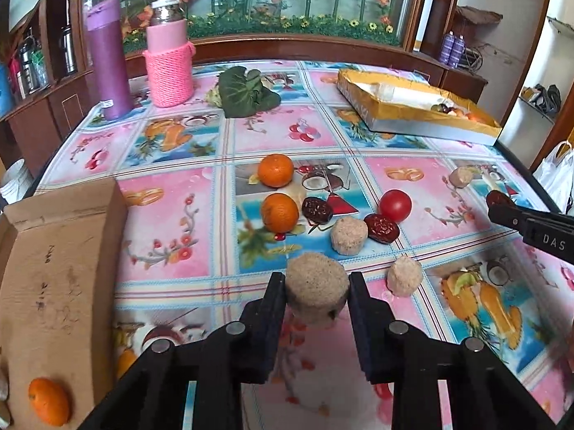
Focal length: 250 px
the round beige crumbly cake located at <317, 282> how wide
1.1 inches.
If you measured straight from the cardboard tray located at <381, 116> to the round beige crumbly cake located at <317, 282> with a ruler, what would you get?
11.0 inches.
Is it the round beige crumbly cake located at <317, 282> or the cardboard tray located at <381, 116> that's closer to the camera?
The round beige crumbly cake.
